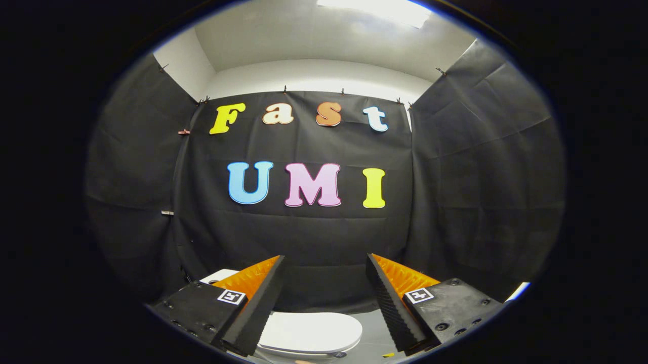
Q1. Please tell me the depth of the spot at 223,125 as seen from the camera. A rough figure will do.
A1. 108 centimetres

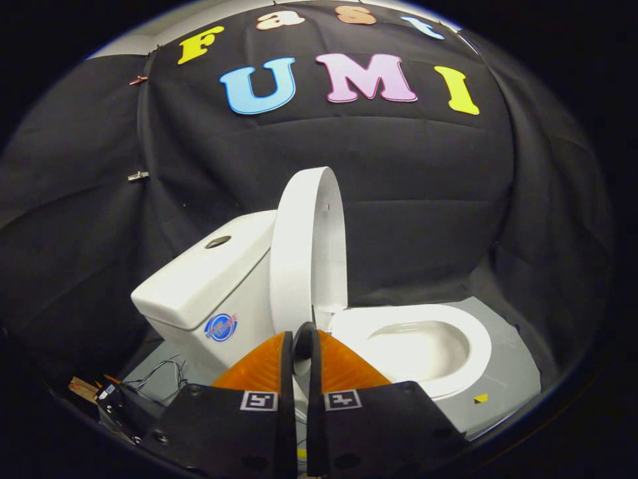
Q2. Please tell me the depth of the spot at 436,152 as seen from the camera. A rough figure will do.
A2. 69 centimetres

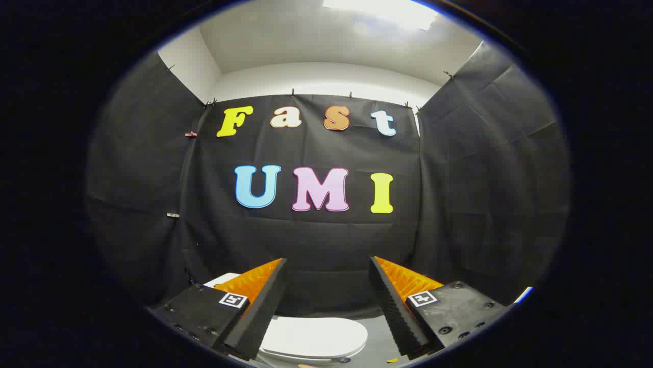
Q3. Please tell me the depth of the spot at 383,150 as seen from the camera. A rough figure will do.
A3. 127 centimetres

